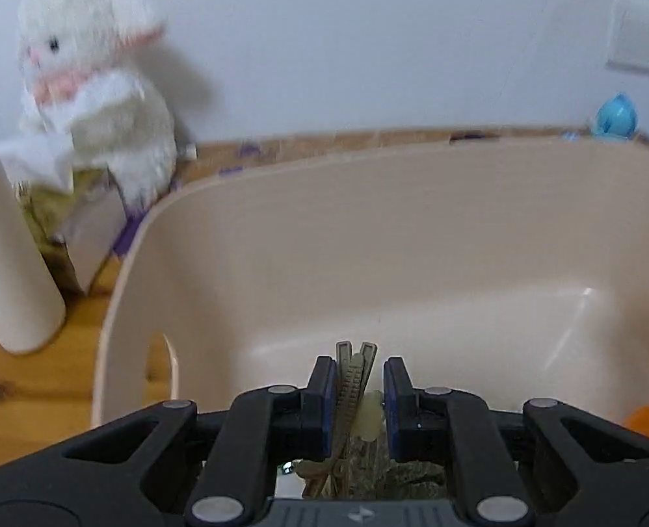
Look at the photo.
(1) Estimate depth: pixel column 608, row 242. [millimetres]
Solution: Depth: 282 millimetres.
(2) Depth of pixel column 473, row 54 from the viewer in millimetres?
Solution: 476 millimetres or so.
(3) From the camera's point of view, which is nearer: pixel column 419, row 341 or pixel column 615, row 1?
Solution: Pixel column 419, row 341 is closer.
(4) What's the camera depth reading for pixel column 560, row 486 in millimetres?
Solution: Close to 68 millimetres.
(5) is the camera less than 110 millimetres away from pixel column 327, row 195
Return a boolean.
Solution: False
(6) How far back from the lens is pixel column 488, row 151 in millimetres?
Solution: 247 millimetres or so.
